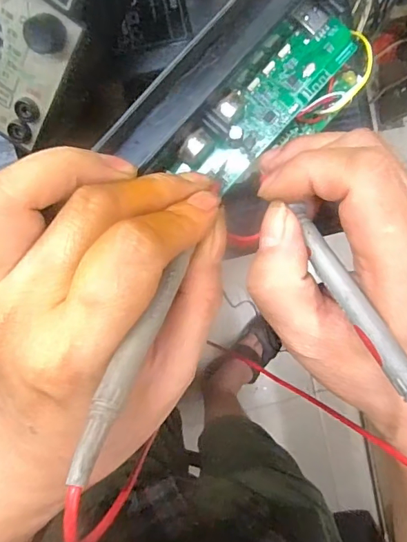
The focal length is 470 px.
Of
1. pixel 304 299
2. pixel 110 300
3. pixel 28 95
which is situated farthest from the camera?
pixel 28 95

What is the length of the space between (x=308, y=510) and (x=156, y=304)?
2.062 ft

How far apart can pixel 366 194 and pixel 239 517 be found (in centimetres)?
54.5

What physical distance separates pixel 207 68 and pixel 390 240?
0.325 ft

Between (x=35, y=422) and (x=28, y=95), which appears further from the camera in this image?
(x=28, y=95)

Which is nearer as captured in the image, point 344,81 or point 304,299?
point 304,299

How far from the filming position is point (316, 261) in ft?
0.597

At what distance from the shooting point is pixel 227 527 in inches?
22.12

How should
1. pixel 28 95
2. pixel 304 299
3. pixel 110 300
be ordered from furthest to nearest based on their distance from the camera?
pixel 28 95, pixel 304 299, pixel 110 300

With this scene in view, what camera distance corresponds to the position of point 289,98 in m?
0.219

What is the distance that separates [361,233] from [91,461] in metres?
0.113

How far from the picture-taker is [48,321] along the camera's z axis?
0.513ft

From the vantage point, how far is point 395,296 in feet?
0.539

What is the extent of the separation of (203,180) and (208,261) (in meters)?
0.036

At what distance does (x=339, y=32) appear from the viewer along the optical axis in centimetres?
21.4

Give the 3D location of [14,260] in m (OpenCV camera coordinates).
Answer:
(-0.063, -0.004, 0.167)

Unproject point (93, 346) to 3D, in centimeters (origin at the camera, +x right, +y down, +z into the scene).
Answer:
(-3.4, 2.3, 15.4)

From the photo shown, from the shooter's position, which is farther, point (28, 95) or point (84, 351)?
point (28, 95)

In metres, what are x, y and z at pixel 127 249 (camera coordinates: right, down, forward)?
(-0.023, -0.007, 0.152)

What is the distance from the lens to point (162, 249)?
0.157 metres

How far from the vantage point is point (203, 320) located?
19.2 cm

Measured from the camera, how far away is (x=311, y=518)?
65.9 cm

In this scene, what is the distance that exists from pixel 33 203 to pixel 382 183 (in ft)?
0.385
